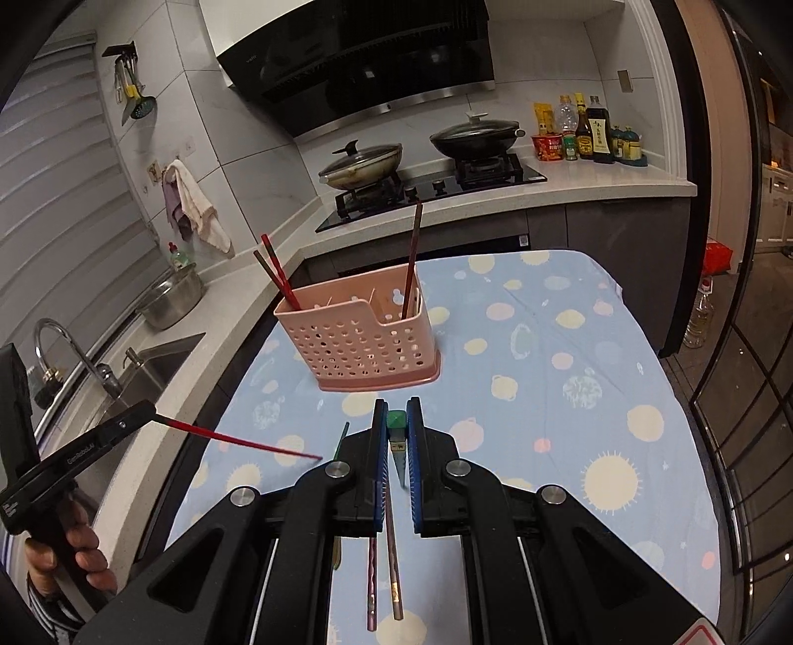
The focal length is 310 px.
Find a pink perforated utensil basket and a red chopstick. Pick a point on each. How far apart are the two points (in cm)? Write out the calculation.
Pink perforated utensil basket: at (348, 332), depth ≈ 36.6 cm
Red chopstick: at (265, 240), depth ≈ 39.3 cm
Difference across the image ≈ 18.2 cm
Depth difference = 39.3 - 36.6 = 2.7 cm
Straight-line distance = √(difference across the image² + depth difference²) = √(18.2² + 2.7²) = 18.4 cm
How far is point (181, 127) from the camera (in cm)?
62.9
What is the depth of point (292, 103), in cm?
92.4
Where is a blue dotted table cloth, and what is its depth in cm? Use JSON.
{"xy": [551, 388], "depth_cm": 33.5}
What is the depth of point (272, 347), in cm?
58.9
